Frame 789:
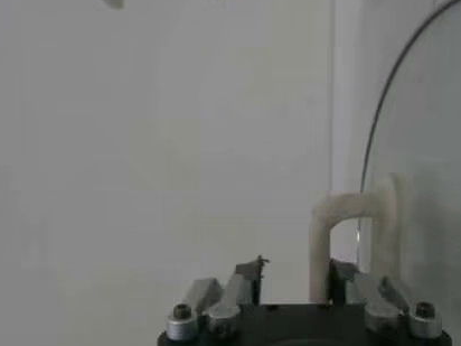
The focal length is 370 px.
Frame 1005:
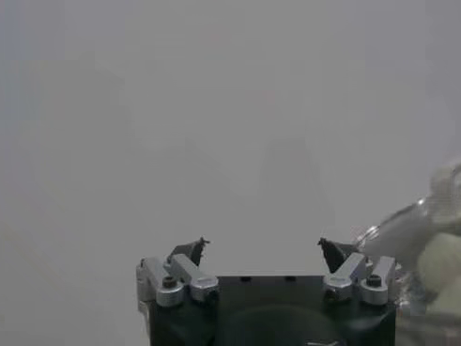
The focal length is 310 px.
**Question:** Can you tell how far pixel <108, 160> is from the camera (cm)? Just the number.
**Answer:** 46.4

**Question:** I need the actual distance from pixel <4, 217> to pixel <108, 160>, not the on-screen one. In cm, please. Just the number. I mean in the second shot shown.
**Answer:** 16.4

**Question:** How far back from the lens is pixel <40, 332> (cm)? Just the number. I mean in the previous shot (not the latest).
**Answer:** 56.3

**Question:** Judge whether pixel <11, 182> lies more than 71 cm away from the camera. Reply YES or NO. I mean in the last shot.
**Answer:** NO

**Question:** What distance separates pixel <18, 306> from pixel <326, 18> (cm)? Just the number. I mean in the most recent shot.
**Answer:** 64.0

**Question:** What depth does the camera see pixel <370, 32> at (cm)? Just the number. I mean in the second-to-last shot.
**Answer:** 32.8

